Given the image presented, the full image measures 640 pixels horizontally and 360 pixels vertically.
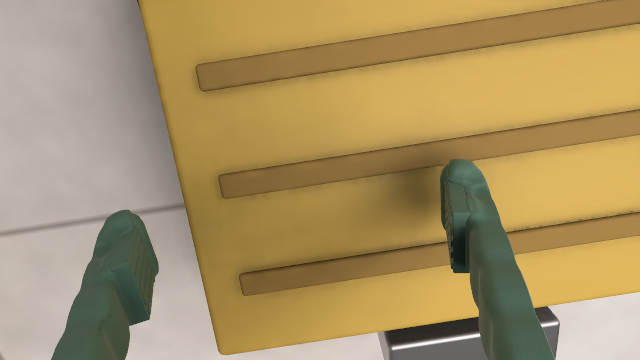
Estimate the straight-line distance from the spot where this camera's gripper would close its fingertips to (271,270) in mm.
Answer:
37

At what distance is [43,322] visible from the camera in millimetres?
366

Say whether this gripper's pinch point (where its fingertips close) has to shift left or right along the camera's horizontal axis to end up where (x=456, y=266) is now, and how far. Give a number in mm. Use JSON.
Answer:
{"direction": "right", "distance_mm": 59}

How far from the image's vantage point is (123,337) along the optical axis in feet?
0.413

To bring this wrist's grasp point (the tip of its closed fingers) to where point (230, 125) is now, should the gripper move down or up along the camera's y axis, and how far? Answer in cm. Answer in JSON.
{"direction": "up", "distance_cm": 4.1}

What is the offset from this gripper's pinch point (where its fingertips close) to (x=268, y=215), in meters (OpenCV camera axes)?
(-0.014, 0.001, 0.018)

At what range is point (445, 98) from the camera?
185mm

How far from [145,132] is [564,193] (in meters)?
0.275

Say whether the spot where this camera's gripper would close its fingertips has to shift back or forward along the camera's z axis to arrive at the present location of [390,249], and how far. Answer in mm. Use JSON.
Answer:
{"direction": "forward", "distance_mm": 23}

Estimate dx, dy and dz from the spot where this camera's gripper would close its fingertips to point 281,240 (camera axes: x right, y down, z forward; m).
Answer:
(-0.008, 0.014, 0.020)

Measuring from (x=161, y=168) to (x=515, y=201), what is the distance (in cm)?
25.0

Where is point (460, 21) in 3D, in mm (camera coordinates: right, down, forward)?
(62, -70, 178)

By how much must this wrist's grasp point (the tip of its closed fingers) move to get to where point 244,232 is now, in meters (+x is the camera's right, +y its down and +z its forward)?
(-0.026, 0.009, 0.019)

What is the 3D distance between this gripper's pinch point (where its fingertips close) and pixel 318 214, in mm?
21

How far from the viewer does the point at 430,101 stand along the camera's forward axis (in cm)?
18.5

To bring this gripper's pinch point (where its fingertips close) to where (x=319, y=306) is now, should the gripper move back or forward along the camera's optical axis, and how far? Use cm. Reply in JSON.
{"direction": "forward", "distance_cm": 2.8}

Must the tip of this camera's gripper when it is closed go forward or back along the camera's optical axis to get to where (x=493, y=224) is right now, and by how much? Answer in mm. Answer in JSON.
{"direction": "back", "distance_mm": 46}

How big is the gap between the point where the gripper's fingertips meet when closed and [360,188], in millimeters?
36

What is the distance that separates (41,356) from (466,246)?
42.4cm

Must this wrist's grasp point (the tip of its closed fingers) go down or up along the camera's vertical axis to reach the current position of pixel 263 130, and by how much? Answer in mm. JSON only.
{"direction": "up", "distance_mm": 39}
